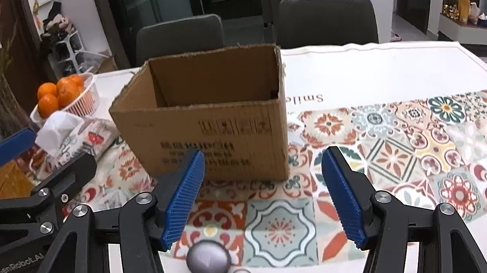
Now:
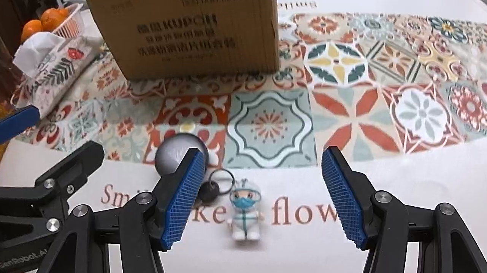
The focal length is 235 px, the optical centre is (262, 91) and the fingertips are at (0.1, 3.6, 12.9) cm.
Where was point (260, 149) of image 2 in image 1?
[273, 252]
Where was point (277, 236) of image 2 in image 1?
out of view
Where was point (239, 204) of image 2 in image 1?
out of view
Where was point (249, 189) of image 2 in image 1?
out of view
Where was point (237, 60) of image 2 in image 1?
[251, 172]
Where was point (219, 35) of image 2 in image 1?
[236, 157]
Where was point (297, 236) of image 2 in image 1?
out of view
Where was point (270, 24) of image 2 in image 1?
[280, 150]
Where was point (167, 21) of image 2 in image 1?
[188, 143]
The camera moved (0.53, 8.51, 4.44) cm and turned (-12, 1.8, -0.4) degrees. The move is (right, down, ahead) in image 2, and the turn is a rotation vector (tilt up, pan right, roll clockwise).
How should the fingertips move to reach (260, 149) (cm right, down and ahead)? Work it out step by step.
Match in image 1: (273, 252)
Lens distortion: too large to triangulate
Depth ≈ 22.6 cm
Right of the camera ≈ -0.1 cm
Down from the camera ≈ 5.7 cm
Offset = (right, down, depth) − fingertips = (-0.1, 5.7, 22.6) − (0.1, 3.6, 12.9) = (-0.2, 2.1, 9.7) cm
Would the fingertips close on that exact spot? no
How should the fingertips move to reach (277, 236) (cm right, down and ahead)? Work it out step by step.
Match in image 1: out of view, so can't triangulate
Depth ≈ 16.5 cm
Right of the camera ≈ 1.3 cm
Down from the camera ≈ 11.9 cm
Offset = (right, down, depth) − fingertips = (1.3, 11.9, 16.5) − (0.1, 3.6, 12.9) = (1.2, 8.3, 3.6) cm
Would the fingertips close on that exact spot? no
